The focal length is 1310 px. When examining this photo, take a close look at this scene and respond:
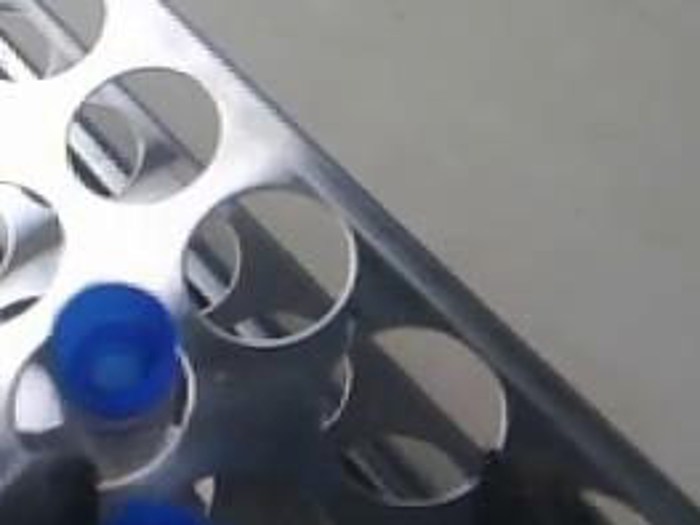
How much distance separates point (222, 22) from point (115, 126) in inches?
3.04

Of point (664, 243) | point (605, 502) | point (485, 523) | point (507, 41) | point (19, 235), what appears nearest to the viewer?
point (485, 523)

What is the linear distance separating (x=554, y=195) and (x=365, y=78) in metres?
0.05

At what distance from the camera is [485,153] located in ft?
0.91

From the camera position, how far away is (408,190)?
27.2 centimetres

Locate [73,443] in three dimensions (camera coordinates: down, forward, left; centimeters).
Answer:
(2.1, 15.5, 3.3)

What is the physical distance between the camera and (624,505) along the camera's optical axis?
15.1 centimetres

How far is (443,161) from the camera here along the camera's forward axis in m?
0.28

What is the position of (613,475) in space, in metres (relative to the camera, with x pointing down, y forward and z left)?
(0.024, 0.150, -0.029)

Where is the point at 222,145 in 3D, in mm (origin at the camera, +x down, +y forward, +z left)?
(-16, 172, 17)

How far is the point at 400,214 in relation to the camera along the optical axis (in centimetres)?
26.9

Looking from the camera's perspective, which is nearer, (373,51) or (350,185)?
(350,185)

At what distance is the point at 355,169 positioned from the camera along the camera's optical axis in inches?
10.80

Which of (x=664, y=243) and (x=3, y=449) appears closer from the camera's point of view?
(x=3, y=449)

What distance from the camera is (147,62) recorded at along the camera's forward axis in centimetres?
18.0

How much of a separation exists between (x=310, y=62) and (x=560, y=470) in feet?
0.52

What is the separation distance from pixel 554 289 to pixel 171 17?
0.11 metres

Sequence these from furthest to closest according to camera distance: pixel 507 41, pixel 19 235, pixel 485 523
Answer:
1. pixel 507 41
2. pixel 19 235
3. pixel 485 523

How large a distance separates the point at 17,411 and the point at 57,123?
41mm

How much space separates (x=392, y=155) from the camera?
0.906ft

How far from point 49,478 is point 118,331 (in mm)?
17

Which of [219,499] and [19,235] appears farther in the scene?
[19,235]

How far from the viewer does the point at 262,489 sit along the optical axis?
0.15 m
